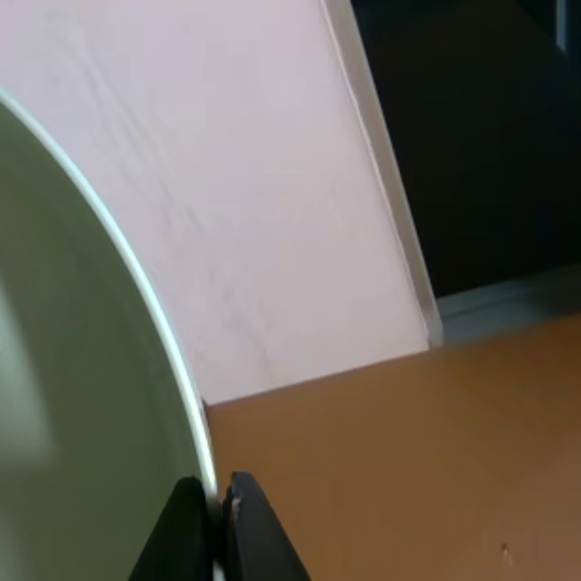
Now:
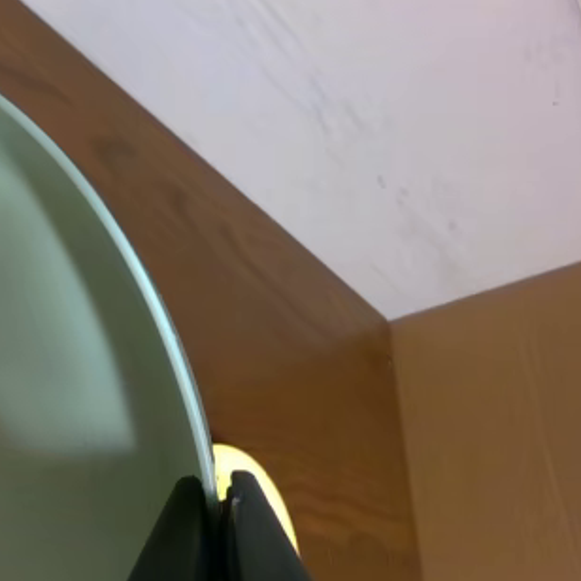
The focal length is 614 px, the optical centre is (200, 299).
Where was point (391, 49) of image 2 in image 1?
[229, 169]
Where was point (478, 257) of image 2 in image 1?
[288, 354]
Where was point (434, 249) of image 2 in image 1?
[253, 343]
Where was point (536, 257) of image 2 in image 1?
[334, 358]
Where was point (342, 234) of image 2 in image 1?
[174, 321]
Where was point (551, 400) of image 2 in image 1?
[339, 484]
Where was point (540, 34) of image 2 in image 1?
[343, 178]
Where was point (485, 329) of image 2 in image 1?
[290, 418]
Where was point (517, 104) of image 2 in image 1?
[324, 230]
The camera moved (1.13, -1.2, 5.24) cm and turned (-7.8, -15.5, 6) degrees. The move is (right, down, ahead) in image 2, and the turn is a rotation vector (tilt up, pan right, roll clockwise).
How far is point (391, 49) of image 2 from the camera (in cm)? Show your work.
Match in image 1: (229, 169)
Lens distortion: small
Corrected for the turn = (229, 169) rotated by (7.8, 15.5, -6) degrees = (387, 57)
Shift in y = 57 - 49 = 8 px, too small to triangulate
Depth by eye ≈ 55.6 cm
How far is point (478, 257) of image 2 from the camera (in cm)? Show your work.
Match in image 1: (288, 354)
Lens distortion: small
Corrected for the turn = (288, 354) rotated by (7.8, 15.5, -6) degrees = (470, 251)
Shift in x = 470 - 478 = -8 px, too small to triangulate
Depth by eye ≈ 79.3 cm
